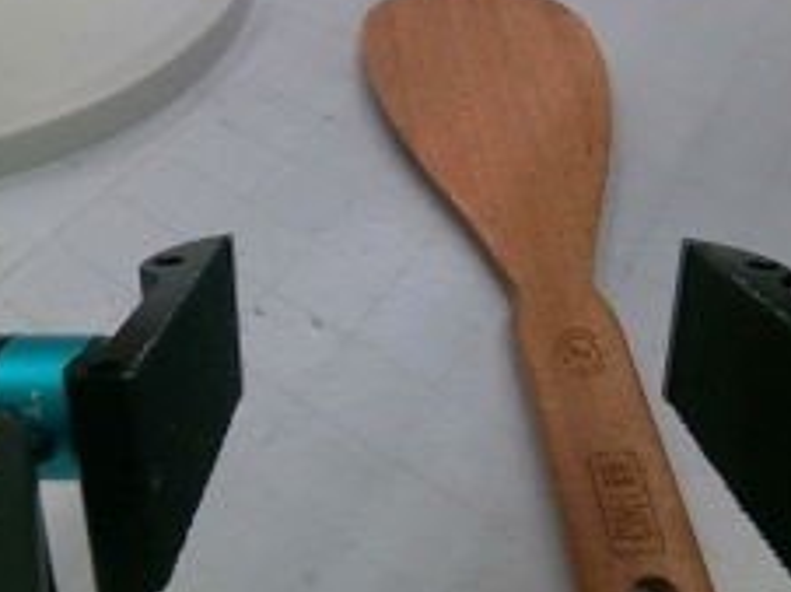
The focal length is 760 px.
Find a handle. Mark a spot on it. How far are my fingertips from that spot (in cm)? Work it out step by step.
Where the fingertips would meet: pixel (446, 305), depth ≈ 11.4 cm
Handle: pixel (631, 537), depth ≈ 14.5 cm
Ahead = object depth − fingertip depth = 14.5 − 11.4 = 3.1 cm
Right of the fingertips ≈ 3.8 cm
Down from the fingertips ≈ 4.7 cm
Straight-line distance = √(ahead² + right² + down²) = √(3.1² + 3.8² + 4.7²) = 6.8 cm
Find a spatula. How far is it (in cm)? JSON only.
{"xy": [488, 71], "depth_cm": 23.4}
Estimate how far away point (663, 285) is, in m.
0.196
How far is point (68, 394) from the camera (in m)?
0.072
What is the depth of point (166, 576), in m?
0.080
